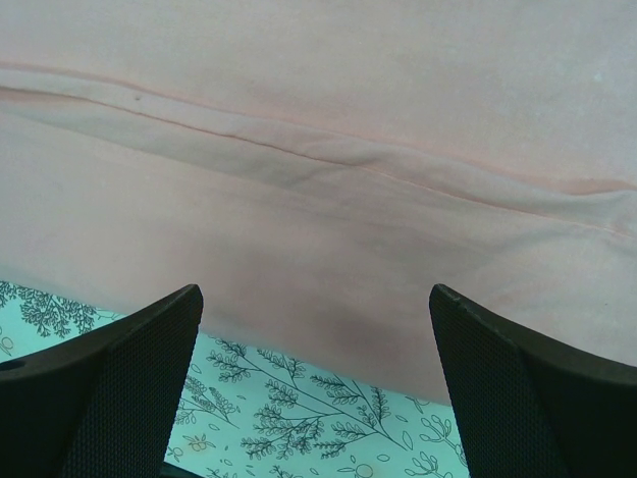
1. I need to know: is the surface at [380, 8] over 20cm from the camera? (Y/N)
N
